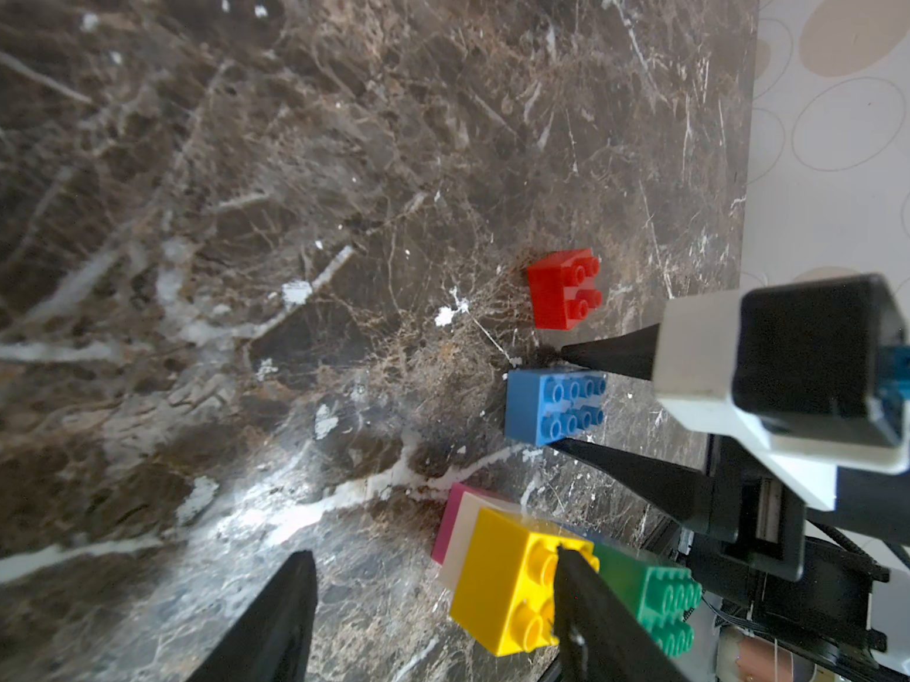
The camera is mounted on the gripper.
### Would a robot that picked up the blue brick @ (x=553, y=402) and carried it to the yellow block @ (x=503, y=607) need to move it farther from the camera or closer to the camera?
Closer

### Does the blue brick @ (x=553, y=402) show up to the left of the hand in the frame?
No

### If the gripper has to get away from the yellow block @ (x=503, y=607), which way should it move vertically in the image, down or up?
Up

